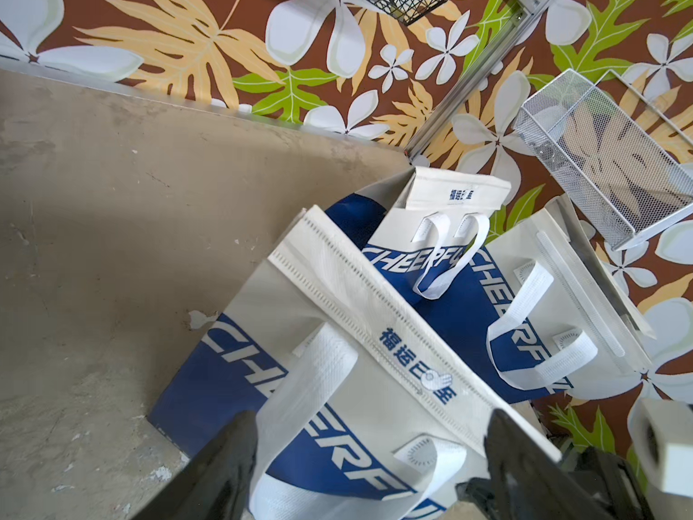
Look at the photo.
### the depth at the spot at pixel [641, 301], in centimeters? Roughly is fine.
Approximately 48 centimeters

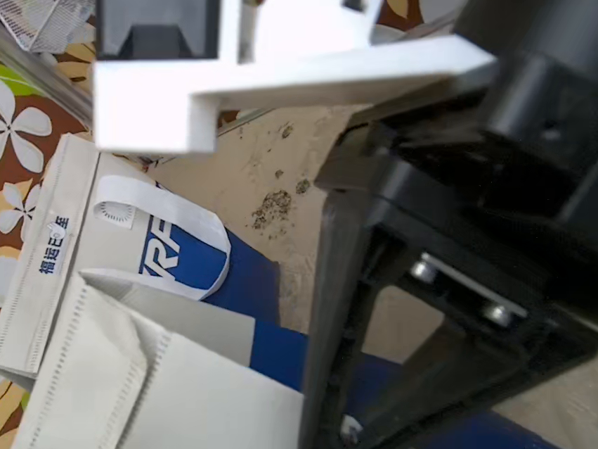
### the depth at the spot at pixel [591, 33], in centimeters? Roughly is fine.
Approximately 12 centimeters

